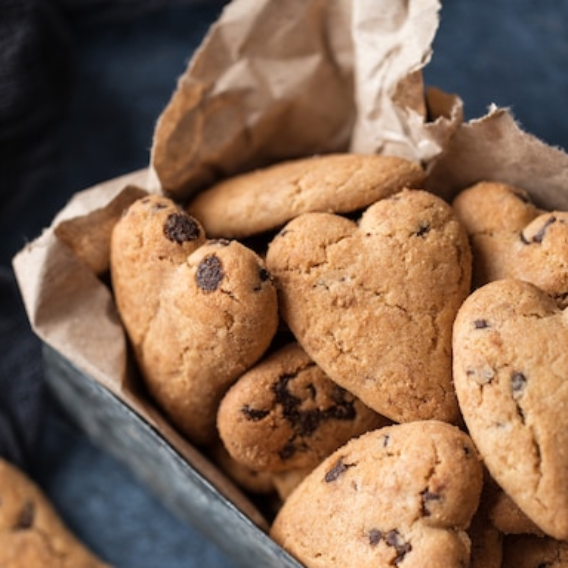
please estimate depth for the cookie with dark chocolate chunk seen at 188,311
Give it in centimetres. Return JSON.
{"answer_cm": 38.9}
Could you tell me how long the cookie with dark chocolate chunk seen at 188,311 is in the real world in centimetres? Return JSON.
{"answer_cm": 6.0}
